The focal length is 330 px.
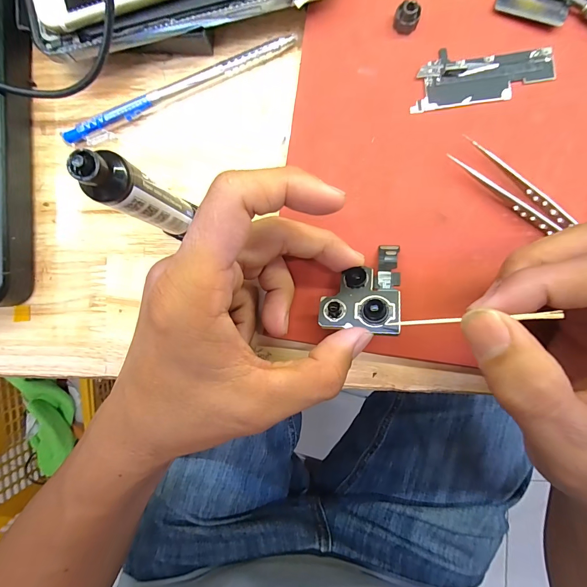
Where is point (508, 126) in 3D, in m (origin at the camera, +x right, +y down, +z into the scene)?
(0.114, -0.088, 0.175)

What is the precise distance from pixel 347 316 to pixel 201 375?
2.92 inches

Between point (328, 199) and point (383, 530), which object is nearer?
point (328, 199)

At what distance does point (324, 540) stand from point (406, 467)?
11.5cm

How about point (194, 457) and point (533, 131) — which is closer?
point (533, 131)

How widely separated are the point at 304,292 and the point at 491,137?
0.418 ft

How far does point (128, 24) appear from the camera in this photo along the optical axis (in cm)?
16.2

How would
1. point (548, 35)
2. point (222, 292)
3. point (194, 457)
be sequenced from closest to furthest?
point (222, 292) → point (548, 35) → point (194, 457)

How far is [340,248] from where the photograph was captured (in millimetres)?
164

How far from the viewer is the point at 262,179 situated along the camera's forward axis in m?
0.115

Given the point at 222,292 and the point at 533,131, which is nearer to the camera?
the point at 222,292

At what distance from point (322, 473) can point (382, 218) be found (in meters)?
0.377

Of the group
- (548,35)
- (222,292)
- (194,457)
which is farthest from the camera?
(194,457)

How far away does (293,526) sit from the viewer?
32.3 centimetres

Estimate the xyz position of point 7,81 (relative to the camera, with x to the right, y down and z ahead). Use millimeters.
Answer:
(-152, -113, 176)

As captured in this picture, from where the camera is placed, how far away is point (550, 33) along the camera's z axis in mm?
171

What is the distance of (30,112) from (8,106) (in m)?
0.014

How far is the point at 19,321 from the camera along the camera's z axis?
0.649ft

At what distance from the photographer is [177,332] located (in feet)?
0.380

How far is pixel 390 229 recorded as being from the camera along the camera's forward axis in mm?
181

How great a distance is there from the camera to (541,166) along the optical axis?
175mm

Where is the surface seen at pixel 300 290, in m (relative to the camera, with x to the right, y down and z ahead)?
(0.004, -0.002, 0.186)

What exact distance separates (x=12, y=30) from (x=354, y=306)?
230 mm
